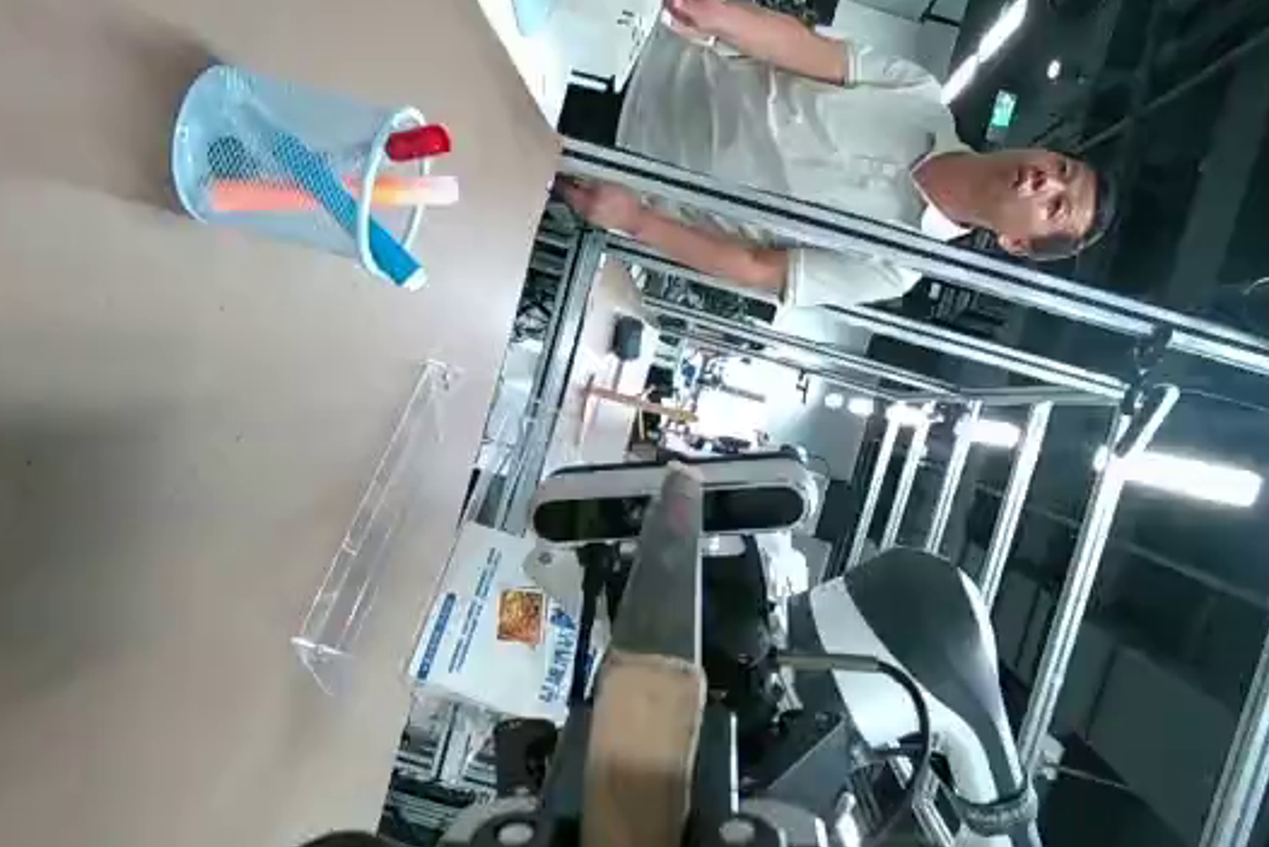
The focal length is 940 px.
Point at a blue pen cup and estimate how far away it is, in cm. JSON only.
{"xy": [278, 158], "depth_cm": 47.2}
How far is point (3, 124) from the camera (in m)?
0.35
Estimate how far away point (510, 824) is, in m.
0.11
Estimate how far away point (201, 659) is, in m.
0.63
